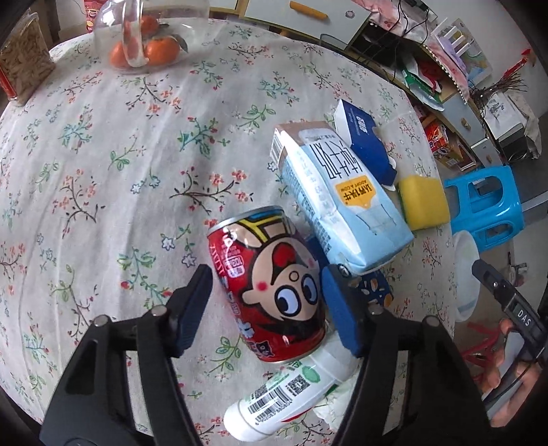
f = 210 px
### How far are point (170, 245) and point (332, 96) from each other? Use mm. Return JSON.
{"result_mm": 244}

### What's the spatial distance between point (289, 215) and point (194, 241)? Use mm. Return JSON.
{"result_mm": 76}

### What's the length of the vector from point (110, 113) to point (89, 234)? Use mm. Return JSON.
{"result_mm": 111}

